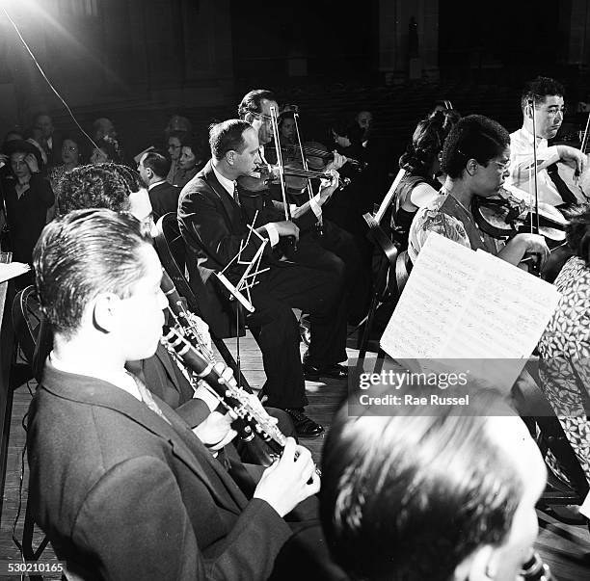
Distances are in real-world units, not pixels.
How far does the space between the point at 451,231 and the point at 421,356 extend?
34.6 inches

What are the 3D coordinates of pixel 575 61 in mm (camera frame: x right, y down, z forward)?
(6160, -5047, 15383)

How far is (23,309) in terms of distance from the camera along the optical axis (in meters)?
2.29

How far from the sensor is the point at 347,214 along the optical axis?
5.58 meters

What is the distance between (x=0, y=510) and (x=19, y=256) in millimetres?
2649

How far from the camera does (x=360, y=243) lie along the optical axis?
5.32 metres

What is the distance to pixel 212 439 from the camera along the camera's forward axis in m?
1.88

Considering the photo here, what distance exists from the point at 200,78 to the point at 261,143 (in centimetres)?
1107

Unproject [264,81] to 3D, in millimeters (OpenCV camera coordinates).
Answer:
(-726, -5001, 16719)

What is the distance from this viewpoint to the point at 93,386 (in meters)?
1.28

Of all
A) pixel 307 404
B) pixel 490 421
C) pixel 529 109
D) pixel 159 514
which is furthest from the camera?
pixel 529 109

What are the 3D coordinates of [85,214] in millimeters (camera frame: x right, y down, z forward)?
(-416, -151, 1389)

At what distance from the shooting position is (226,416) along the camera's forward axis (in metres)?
1.92

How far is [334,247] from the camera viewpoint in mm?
4930

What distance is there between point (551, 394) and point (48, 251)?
155 cm

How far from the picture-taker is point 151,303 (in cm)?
137

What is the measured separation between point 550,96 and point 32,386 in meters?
3.61

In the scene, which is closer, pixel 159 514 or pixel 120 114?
pixel 159 514

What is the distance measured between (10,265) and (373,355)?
213 centimetres

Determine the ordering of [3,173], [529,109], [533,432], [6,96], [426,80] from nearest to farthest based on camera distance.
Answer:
[533,432]
[529,109]
[3,173]
[6,96]
[426,80]

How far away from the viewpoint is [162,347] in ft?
6.90

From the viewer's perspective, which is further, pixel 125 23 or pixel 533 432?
pixel 125 23

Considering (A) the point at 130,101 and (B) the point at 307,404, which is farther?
(A) the point at 130,101
